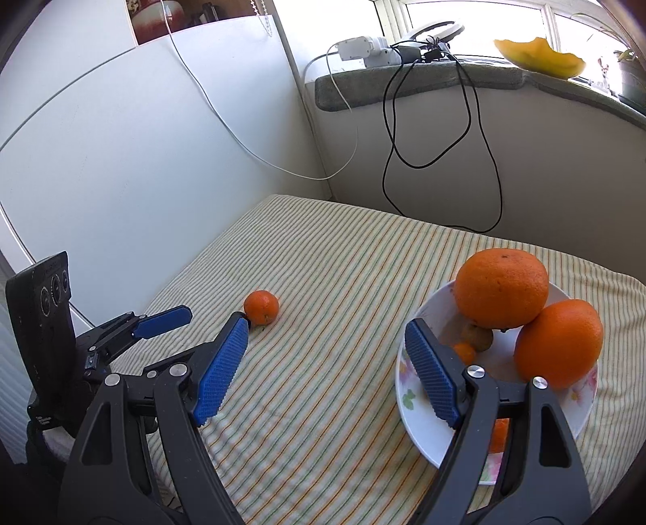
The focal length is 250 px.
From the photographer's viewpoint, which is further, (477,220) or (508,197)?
(477,220)

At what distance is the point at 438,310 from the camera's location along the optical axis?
0.585 ft

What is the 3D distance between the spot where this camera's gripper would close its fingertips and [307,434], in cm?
10.5

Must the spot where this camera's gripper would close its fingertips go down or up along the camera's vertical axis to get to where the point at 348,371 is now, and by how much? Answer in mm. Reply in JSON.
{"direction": "down", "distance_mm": 60}

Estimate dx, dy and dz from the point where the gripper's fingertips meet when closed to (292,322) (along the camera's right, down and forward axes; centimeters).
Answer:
(-3.4, 3.2, 11.6)

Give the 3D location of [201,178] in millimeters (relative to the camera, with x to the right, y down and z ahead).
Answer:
(-210, -131, 371)

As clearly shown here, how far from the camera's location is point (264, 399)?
185 mm

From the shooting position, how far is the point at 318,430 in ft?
0.509

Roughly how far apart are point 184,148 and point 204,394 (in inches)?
15.52

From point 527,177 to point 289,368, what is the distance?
45.6 centimetres

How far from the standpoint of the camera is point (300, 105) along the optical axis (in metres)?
0.489

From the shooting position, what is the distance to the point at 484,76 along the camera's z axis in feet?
0.801

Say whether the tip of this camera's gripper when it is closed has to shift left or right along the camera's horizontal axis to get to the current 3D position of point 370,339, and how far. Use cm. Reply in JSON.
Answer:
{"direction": "right", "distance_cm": 3.9}

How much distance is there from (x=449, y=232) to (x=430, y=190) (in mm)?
215

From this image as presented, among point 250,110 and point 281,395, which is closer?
point 281,395

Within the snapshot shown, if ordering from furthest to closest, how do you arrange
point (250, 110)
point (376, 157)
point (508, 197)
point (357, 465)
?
point (376, 157) → point (250, 110) → point (508, 197) → point (357, 465)

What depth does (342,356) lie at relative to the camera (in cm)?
20.3

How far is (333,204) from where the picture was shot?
381mm

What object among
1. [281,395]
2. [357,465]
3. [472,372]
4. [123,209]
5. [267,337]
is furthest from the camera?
[123,209]

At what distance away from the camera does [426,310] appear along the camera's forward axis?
178 millimetres

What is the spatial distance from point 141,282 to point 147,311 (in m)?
0.049

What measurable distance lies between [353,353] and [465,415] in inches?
6.12

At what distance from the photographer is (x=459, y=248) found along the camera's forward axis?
0.819ft

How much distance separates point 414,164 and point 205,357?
46.6cm

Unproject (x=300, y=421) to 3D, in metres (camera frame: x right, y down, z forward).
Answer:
(-0.019, 0.131, 0.164)

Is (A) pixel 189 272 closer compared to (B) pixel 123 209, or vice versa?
(B) pixel 123 209

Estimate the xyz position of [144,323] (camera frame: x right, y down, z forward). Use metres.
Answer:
(-0.162, 0.061, 0.174)
